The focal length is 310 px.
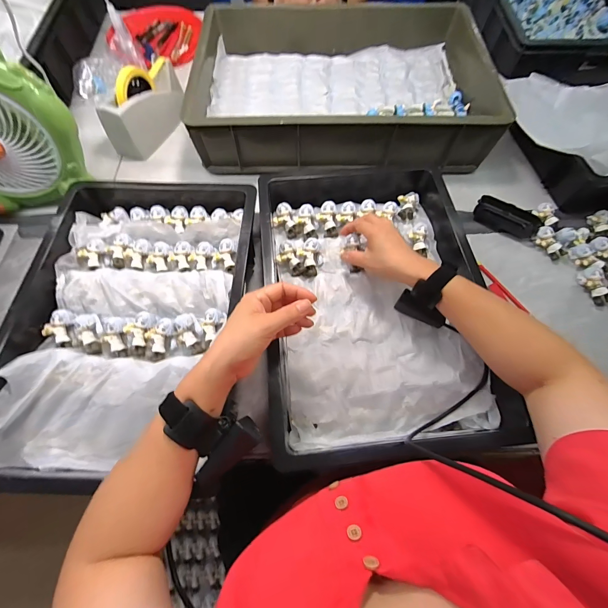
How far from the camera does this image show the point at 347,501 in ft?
0.896

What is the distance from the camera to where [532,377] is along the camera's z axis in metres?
0.329

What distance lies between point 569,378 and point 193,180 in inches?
26.68

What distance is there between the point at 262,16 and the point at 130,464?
0.948 meters

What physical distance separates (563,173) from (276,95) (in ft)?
1.961

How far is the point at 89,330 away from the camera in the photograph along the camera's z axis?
444 mm

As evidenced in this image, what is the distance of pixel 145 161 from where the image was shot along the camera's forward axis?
0.671m

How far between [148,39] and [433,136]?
0.815 m

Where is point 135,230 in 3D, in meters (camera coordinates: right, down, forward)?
(-0.283, -0.124, 0.519)

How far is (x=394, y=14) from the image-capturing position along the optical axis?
729mm

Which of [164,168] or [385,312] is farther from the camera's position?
[164,168]

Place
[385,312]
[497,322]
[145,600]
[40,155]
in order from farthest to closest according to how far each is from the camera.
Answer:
[40,155] → [385,312] → [497,322] → [145,600]

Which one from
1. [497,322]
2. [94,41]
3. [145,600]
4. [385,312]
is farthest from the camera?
[94,41]

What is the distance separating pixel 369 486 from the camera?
11.06 inches

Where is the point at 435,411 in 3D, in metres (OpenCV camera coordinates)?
(0.175, 0.143, 0.412)

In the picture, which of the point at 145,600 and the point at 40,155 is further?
the point at 40,155

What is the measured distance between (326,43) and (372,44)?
115mm

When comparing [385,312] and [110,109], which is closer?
[385,312]

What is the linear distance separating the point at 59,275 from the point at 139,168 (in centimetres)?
32.0

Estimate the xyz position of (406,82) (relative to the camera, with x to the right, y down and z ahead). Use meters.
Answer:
(0.236, -0.511, 0.714)

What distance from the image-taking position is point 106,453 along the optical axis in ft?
1.255

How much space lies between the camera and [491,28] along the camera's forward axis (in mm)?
728

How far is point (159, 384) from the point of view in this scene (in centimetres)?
39.3
